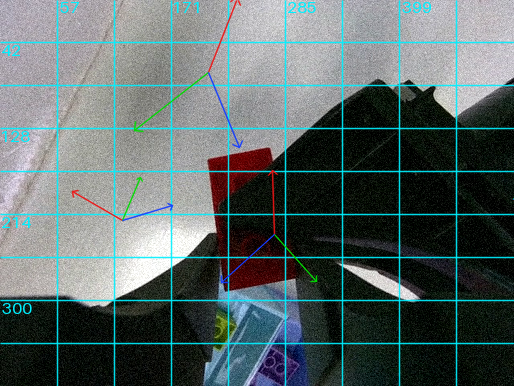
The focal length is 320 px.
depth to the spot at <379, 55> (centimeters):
35.1
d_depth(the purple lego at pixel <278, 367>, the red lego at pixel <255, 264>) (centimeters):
21.3
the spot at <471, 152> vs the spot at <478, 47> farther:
spot at <478, 47>
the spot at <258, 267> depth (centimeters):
13.4
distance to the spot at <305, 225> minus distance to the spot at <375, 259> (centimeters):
-4.1
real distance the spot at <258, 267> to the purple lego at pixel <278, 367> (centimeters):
26.7
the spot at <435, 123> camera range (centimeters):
12.5
